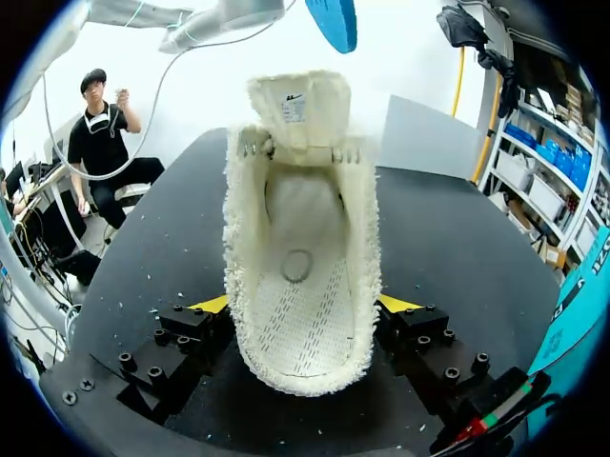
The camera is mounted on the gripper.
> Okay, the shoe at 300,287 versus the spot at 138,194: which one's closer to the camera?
the shoe at 300,287
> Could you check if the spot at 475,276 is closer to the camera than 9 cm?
No.
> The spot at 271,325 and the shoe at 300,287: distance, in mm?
Best guess: 35 mm.
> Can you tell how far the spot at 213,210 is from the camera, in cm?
20.4 cm or so.
